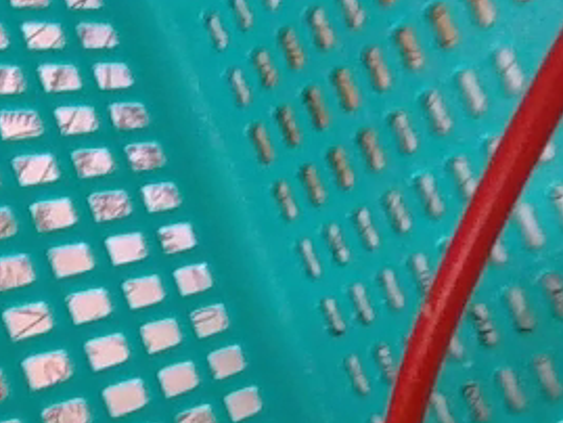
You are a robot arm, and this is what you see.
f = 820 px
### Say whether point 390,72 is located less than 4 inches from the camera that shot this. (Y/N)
N.

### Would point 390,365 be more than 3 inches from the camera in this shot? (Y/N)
Y.

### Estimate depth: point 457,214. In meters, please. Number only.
0.17

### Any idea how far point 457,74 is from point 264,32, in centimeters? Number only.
5

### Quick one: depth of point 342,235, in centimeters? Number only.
19

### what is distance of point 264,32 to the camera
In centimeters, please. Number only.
20

